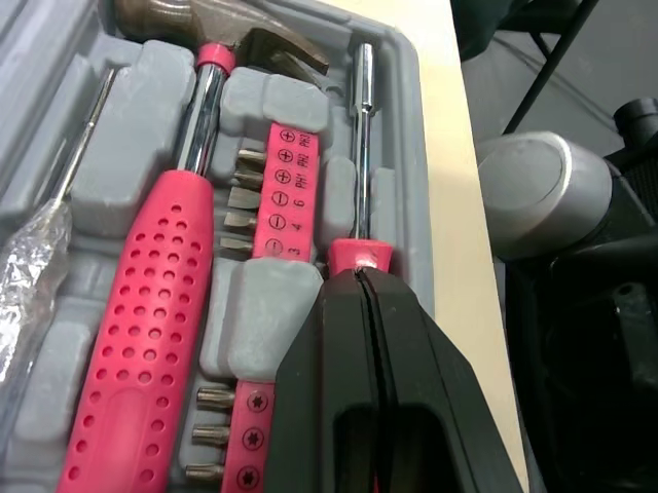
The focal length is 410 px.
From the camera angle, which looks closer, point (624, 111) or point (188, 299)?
point (188, 299)

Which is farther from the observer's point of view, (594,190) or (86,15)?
(594,190)

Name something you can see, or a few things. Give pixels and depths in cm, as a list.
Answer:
- bit strip (286,191): 11.5 cm
- screwdriver (360,174): 12.8 cm

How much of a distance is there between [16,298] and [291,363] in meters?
0.061

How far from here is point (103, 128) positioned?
10.4 cm

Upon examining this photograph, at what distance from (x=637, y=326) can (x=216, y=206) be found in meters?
0.185

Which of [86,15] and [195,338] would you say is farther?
[86,15]

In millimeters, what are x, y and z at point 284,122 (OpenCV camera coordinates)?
(-14, -38, 124)

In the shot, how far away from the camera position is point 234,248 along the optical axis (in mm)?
109

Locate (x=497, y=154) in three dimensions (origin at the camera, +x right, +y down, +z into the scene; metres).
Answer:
(0.111, -0.062, 0.267)

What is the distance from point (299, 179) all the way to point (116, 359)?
6.6 centimetres

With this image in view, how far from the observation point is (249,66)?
144 millimetres

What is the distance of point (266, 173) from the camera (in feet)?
0.381

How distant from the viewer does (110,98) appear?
4.27 inches

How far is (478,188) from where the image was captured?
0.531 ft

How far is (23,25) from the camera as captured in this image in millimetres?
107

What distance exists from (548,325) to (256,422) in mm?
202

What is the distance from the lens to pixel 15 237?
8.9cm
